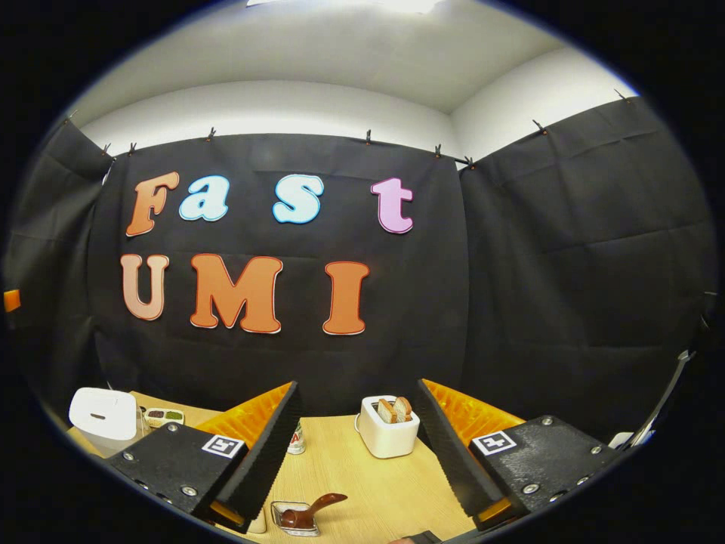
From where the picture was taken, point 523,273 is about 0.788 m away.
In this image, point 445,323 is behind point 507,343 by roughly 0.216 m.
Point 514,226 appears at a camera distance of 0.845 m.
